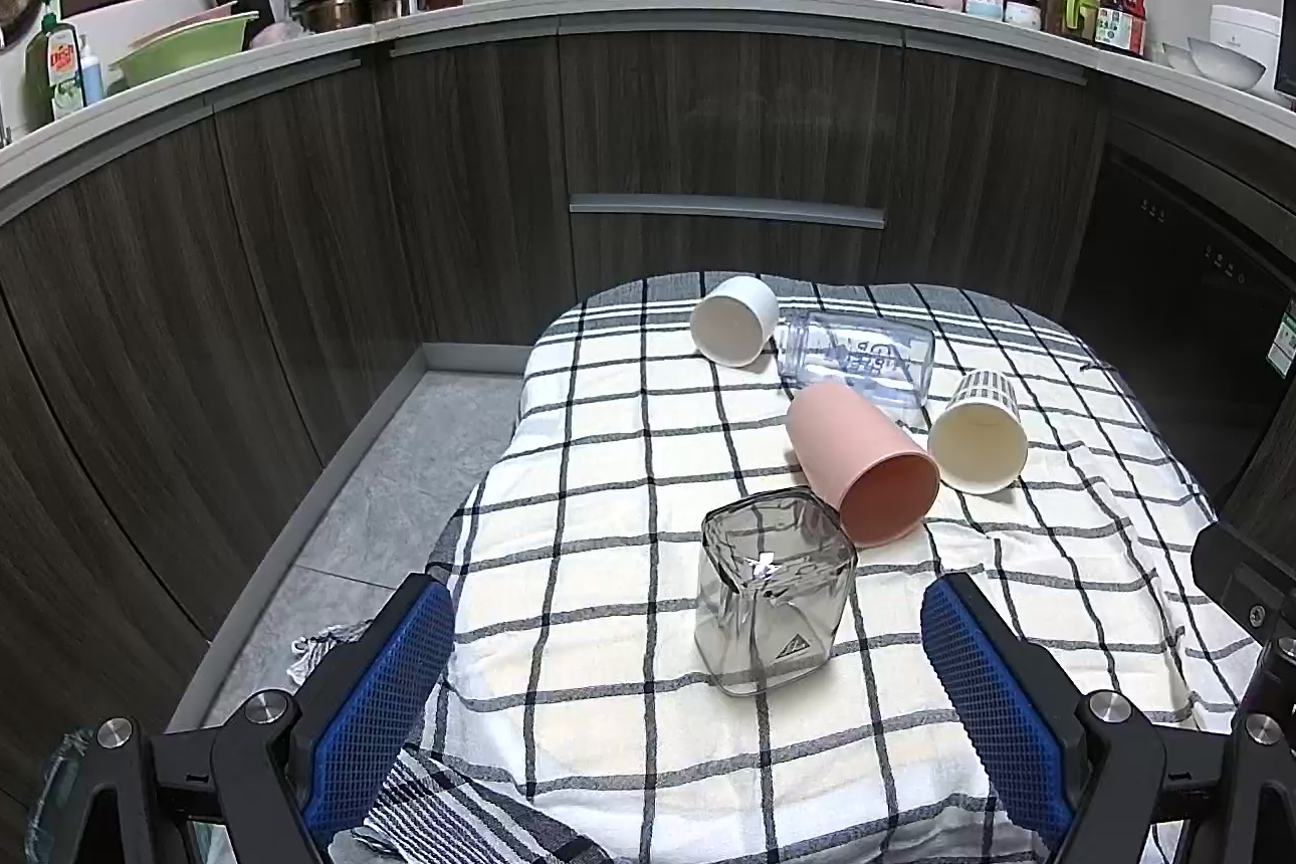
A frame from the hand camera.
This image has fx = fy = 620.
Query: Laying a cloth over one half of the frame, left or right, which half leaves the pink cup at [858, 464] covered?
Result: right
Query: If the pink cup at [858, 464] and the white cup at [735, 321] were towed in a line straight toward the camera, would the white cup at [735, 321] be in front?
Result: no
